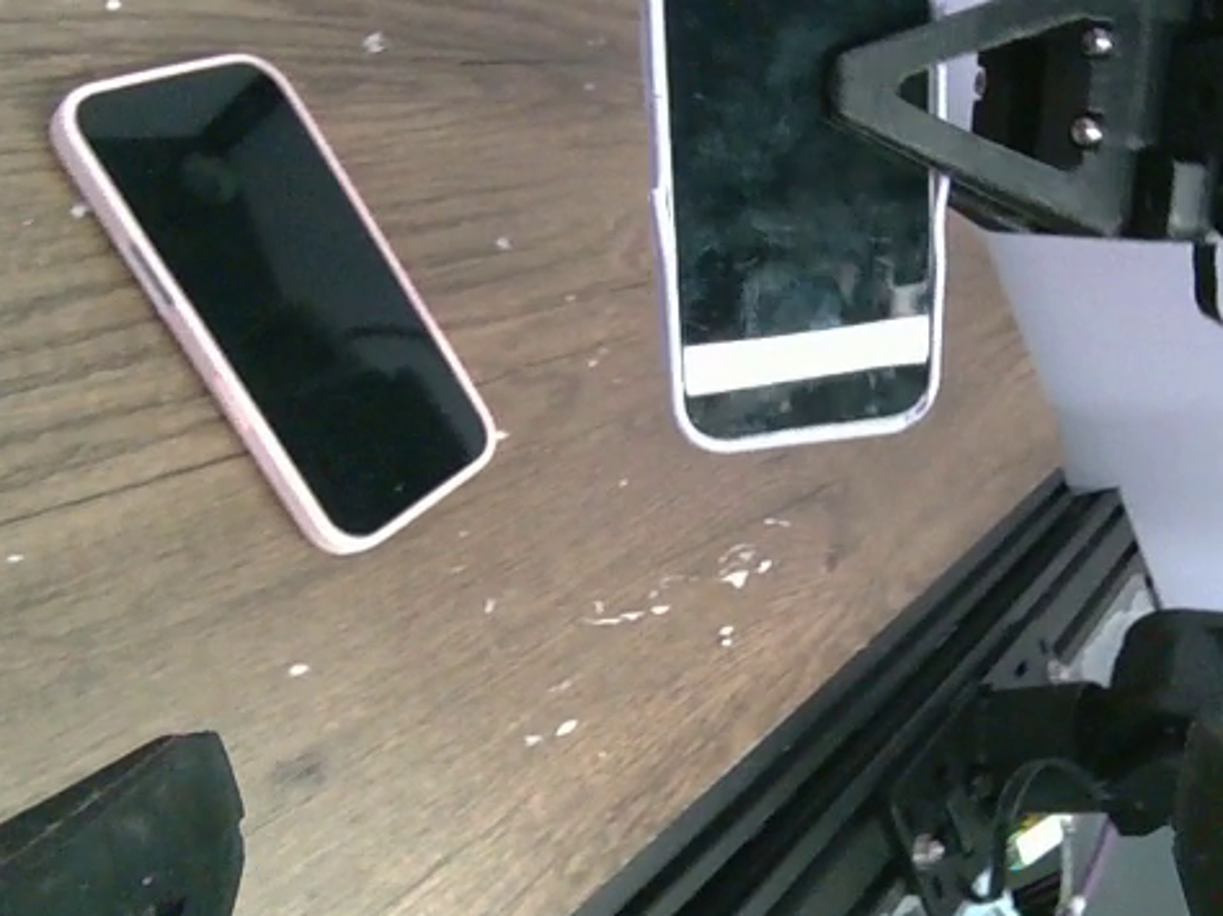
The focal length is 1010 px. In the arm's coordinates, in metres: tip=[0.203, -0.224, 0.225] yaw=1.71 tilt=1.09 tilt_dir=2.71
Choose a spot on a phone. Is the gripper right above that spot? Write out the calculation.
Phone: pixel (205, 166)
Spot straight below the gripper: (47, 834)
Gap right in the image ≈ -0.003 m
Gap up in the image ≈ 0.183 m
Image right, in the arm's axes = (cos(yaw), sin(yaw)) = (cos(1.71), sin(1.71)) = (-0.139, 0.990)
Image up, in the arm's axes = (-sin(yaw), cos(yaw)) = (-0.990, -0.139)
Move = gap right × image right + gap up × image up = -0.003 × (-0.139, 0.990) + 0.183 × (-0.990, -0.139) = (-0.181, -0.028) m
Target = tip + move = (0.203, -0.224) + (-0.181, -0.028) = (0.022, -0.252) m
Length of the move = √((-0.181)² + (-0.028)²) = 0.183 m
Lined up (within 0.02 m)? 0.183 ≥ 0.02, so no
